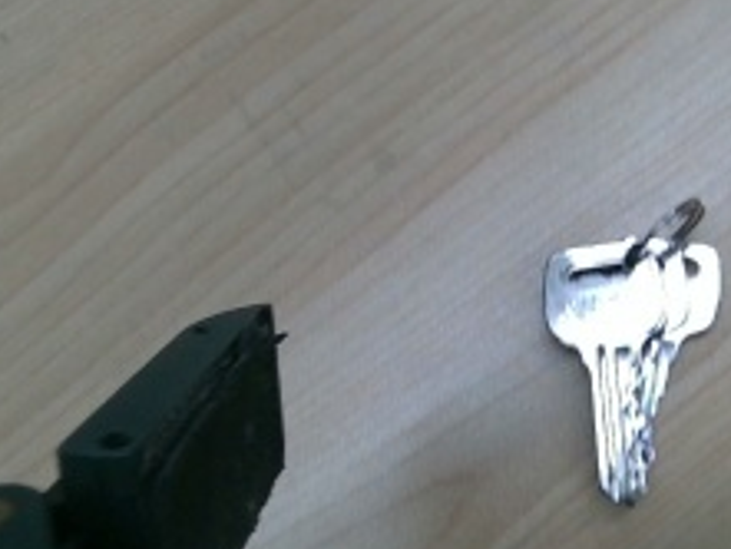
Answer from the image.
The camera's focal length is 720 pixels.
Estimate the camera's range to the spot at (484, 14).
Approximately 17.7 cm.
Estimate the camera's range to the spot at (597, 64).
Approximately 16.6 cm.
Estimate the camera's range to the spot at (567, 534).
Approximately 13.9 cm.
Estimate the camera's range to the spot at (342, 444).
Approximately 15.6 cm.
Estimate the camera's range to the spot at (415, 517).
Approximately 14.8 cm.
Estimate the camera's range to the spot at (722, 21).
Approximately 16.1 cm.
